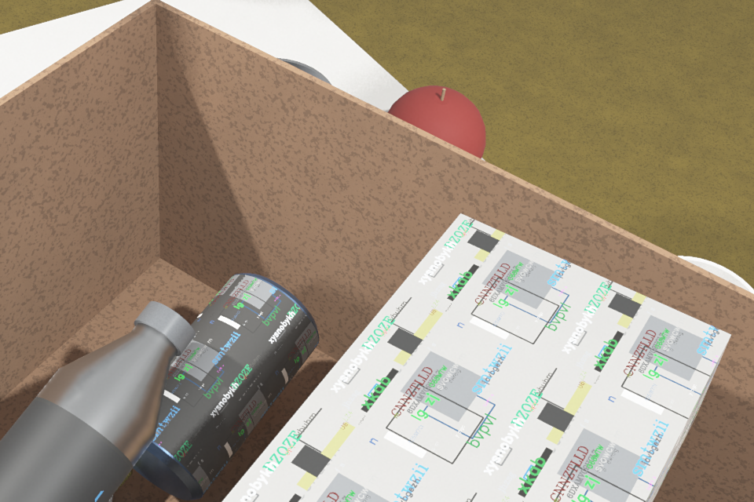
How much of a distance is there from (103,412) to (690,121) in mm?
2123

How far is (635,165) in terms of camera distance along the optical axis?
2.300 m

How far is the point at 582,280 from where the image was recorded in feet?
1.642

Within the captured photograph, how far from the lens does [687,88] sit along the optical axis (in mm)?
2521

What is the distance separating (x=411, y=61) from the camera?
8.035ft

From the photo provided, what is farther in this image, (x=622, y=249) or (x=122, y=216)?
(x=122, y=216)

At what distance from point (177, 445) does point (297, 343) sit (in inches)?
3.66

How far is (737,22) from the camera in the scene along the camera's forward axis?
9.018ft

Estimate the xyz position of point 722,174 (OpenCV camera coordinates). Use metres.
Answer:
(0.740, -0.164, 2.319)

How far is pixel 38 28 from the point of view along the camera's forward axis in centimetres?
95.0

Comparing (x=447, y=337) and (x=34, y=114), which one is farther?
(x=34, y=114)

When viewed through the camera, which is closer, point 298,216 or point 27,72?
point 298,216

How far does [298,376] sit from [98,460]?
22.4 centimetres

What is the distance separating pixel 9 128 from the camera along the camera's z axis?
0.562 meters

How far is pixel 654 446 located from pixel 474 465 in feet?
0.245

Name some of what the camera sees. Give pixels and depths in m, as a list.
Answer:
- can (226, 382): 0.593 m

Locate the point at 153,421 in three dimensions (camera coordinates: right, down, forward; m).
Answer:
(-0.112, 0.086, 0.542)

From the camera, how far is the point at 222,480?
2.176ft
